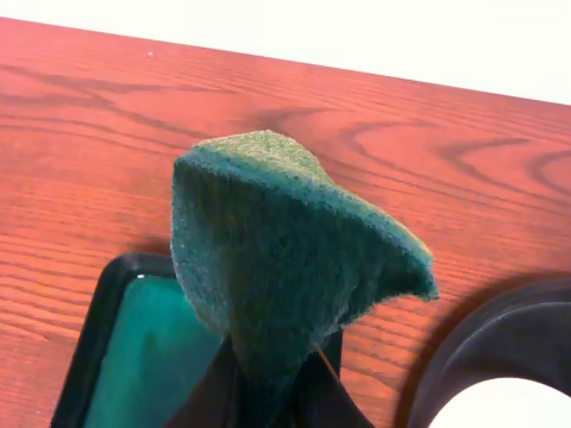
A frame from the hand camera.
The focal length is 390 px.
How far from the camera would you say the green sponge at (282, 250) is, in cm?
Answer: It's about 7.2cm away.
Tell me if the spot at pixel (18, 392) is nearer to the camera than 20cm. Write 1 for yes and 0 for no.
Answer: 0
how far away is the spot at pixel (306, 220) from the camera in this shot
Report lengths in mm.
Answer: The camera is 70mm from the spot at pixel (306, 220).
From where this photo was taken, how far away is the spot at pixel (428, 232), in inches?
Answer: Looks like 14.8in.
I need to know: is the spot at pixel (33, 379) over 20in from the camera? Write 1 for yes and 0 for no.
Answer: 0
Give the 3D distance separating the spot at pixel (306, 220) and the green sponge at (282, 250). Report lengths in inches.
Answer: That's roughly 0.3in.
